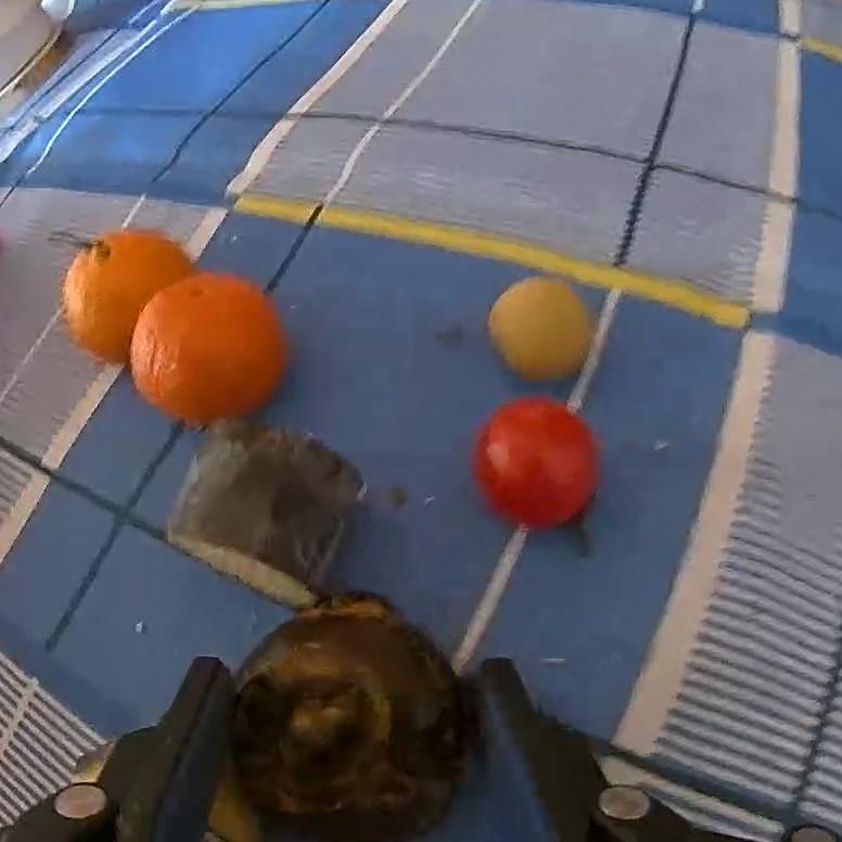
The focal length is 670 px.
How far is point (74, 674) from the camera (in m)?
0.157
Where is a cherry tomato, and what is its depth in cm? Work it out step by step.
Location: (536, 460)
Opposite edges: (486, 424), (586, 504)
Size in pixels = √((586 - 486)² + (504 - 424)²) = 128 px
Physical size ≈ 2.6 cm
Depth = focal length × physical size / size in pixels = 670 × 2.6 / 128 = 13.6 cm
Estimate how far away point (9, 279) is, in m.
0.236
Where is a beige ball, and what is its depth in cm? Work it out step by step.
Location: (541, 323)
Opposite edges: (519, 282), (566, 377)
Size in pixels = √((566 - 519)² + (377 - 282)²) = 106 px
Physical size ≈ 2.4 cm
Depth = focal length × physical size / size in pixels = 670 × 2.4 / 106 = 15.2 cm
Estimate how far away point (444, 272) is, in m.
0.174
